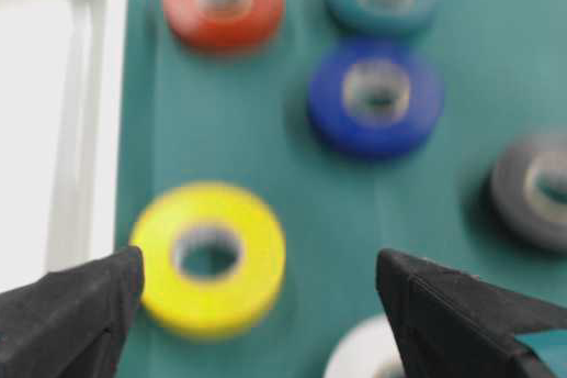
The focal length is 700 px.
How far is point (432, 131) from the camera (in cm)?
38.8
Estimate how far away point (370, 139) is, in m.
0.367
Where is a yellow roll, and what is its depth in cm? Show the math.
Position in the image: (199, 212)
Opposite edges: (196, 184), (227, 337)
Span in the image = √((227 - 196)² + (337 - 184)²) = 156 px
True span ≈ 7.7 cm
Distance = focal length · true span / span in the image = 700 · 7.7 / 156 = 34.6 cm
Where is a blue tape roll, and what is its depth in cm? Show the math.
Position in the image: (354, 135)
Opposite edges: (317, 71), (432, 129)
Span in the image = √((432 - 317)² + (129 - 71)²) = 129 px
True span ≈ 7.2 cm
Distance = focal length · true span / span in the image = 700 · 7.2 / 129 = 39.1 cm
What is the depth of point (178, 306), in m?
0.317
